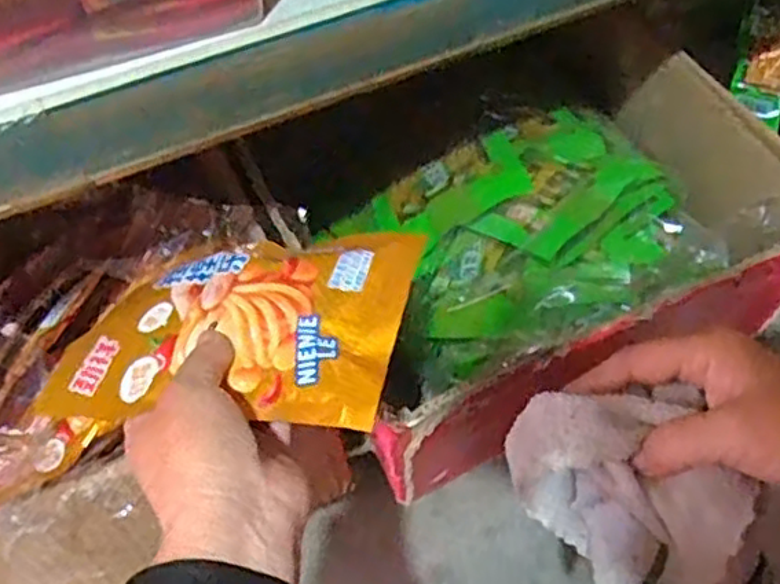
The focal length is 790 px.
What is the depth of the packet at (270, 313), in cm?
38.7
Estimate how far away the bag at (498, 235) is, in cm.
57.3
